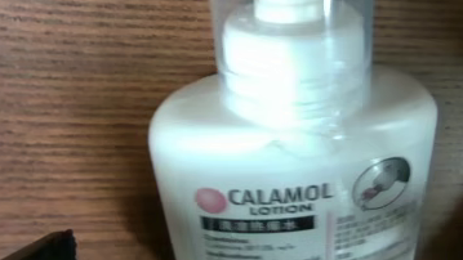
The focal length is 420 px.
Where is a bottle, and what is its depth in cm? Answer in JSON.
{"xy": [289, 140], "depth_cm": 8.0}
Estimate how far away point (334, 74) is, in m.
0.08
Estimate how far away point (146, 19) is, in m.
0.10
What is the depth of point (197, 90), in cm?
9.6
